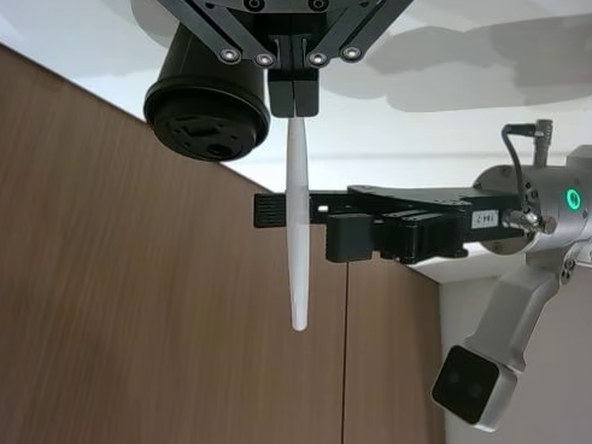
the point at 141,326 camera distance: 482 mm.
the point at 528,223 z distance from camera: 257 mm.
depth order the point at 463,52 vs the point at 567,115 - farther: The point at 567,115.
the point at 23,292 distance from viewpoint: 408 mm.
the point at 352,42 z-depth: 139 mm.
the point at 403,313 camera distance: 878 mm.
